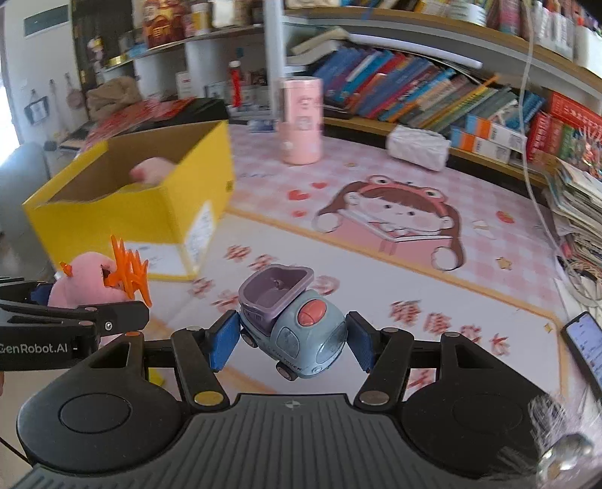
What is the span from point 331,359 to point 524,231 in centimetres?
43.0

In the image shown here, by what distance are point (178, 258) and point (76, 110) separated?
103.34 inches

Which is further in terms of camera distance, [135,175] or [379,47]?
[379,47]

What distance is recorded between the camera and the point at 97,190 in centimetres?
37.9

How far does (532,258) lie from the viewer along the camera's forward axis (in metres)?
0.291

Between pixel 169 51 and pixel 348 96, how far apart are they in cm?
93.7

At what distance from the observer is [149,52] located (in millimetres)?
790

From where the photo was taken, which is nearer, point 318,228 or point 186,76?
point 318,228

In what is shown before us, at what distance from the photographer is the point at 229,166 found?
397mm

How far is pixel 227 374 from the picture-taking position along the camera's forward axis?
0.684 ft

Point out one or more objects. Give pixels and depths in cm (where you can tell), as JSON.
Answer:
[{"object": "phone", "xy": [587, 340]}, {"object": "blue toy truck", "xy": [297, 334], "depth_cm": 11.2}, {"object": "pink cylinder", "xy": [301, 120], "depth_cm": 44.4}]

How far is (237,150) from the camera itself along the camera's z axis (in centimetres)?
57.1

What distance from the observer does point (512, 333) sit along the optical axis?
21.1cm

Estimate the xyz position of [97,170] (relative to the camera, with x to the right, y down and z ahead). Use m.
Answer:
(-0.319, -0.131, 0.372)

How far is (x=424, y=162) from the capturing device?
1.554 ft

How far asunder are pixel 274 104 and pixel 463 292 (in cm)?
61.5

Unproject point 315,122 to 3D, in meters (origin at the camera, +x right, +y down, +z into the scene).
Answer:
(0.044, -0.223, 0.455)

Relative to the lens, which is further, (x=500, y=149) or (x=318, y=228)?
(x=500, y=149)
